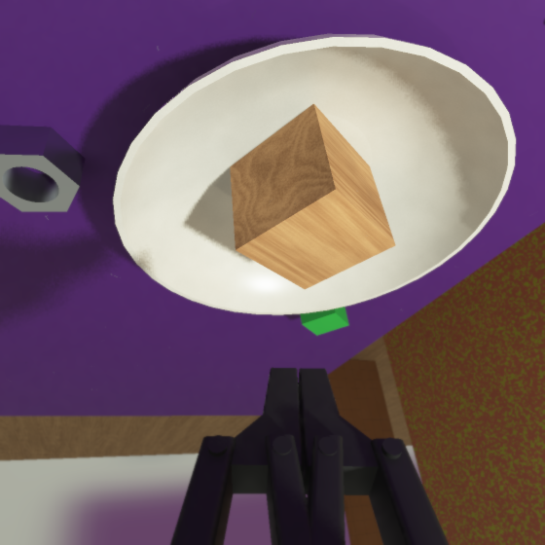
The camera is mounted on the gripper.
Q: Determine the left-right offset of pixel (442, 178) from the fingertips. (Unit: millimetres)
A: 88mm to the right, more or less.
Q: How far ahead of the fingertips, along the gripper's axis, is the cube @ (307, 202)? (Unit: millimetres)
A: 79mm or so.
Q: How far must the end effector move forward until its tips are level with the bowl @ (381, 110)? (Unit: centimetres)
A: 13.1cm more.
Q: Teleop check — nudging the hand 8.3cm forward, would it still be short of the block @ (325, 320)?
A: Yes.
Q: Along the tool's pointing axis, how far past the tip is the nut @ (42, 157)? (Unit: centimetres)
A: It's 10.3cm.
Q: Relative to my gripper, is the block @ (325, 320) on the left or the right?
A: Looks like right.
